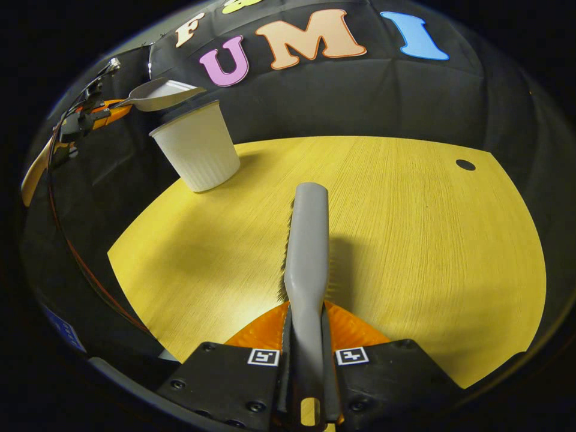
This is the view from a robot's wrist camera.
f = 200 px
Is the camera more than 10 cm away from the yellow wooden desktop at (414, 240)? Yes.
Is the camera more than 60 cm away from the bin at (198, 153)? No.
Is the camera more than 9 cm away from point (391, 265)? Yes.
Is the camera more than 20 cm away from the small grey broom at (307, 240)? No.
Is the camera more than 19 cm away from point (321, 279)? No.
